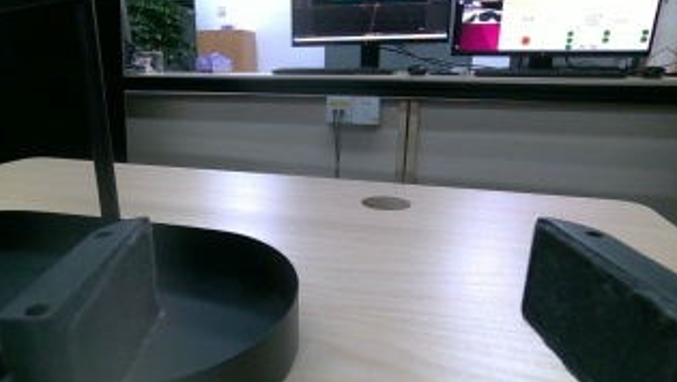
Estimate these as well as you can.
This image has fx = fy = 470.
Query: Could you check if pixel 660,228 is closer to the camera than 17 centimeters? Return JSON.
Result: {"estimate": false}
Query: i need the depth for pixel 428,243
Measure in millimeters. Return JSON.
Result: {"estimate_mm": 375}
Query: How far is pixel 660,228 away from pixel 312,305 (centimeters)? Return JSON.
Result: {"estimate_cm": 33.4}
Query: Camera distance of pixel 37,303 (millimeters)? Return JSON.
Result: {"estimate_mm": 60}
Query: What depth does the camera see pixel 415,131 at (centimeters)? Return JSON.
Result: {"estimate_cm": 150.7}
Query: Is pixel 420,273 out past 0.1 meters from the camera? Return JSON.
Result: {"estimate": true}
